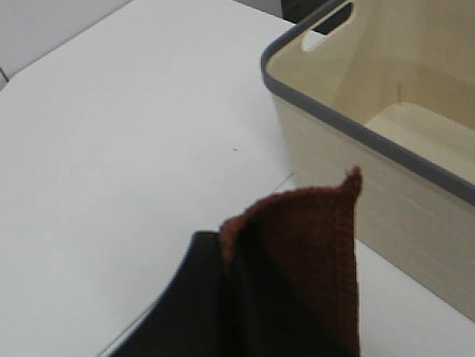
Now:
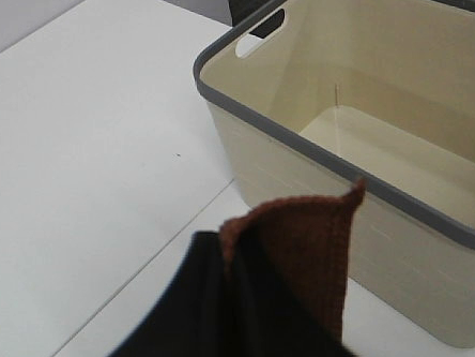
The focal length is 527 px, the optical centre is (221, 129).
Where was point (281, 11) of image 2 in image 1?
[350, 4]
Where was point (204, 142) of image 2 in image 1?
[263, 136]
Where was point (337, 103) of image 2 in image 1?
[400, 100]
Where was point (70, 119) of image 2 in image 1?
[129, 111]
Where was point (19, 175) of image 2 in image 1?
[81, 164]
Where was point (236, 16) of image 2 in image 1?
[288, 11]
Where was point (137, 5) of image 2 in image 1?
[194, 0]
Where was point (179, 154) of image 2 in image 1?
[237, 148]
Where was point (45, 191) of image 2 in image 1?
[106, 180]
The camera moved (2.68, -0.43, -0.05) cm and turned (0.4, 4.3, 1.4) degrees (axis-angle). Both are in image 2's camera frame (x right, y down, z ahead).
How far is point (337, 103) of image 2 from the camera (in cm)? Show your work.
Match in image 1: (400, 100)
Lens distortion: small
Corrected for the turn = (400, 100) rotated by (-0.4, -4.3, -1.4) degrees = (356, 101)
Disparity in x = 356 − 337 = 19 px
Pixels from centre = 356 − 221 = 135 px
Depth = (focal length × move right − pixels from centre × move ahead) / disparity = (527 × 2.68 − 135 × (-0.05)) / 19 = (1412.36 − (-6.75)) / 19 = 1419.11 / 19 = 74.7 cm
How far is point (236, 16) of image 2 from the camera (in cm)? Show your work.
Match in image 1: (288, 11)
Lens distortion: small
Corrected for the turn = (288, 11) rotated by (-0.4, -4.3, -1.4) degrees = (245, 15)
Disparity in x = 245 − 236 = 9 px, too small to triangulate
Depth ≈ 237.7 cm
